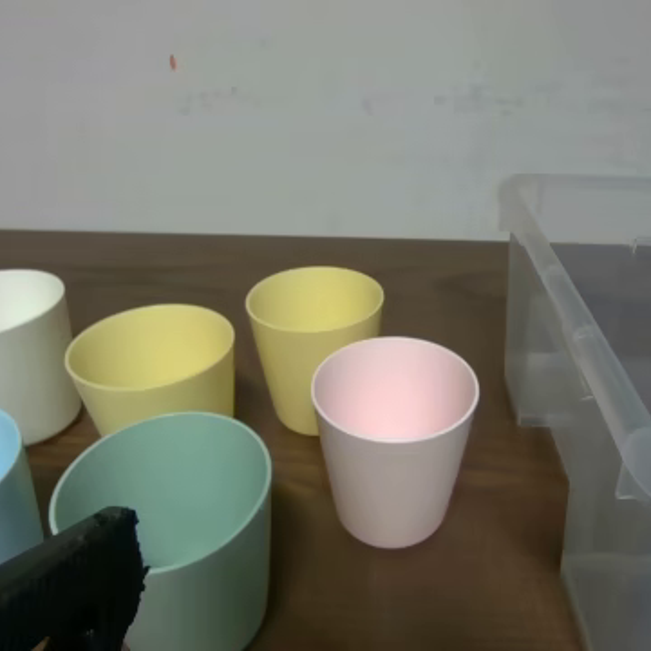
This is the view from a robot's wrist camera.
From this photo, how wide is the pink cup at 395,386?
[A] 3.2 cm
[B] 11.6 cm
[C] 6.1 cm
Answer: C
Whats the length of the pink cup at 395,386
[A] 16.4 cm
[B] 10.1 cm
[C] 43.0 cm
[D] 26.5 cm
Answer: B
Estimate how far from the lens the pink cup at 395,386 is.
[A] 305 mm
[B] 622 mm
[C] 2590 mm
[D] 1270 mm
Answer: A
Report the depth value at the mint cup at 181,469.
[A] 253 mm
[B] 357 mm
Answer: A
